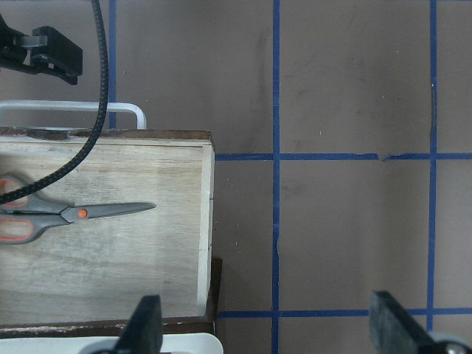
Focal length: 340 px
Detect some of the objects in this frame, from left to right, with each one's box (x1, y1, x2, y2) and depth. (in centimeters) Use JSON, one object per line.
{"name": "gray scissors", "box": [0, 176, 156, 244], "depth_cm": 38.0}
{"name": "wooden box", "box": [0, 128, 214, 324], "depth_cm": 38.8}

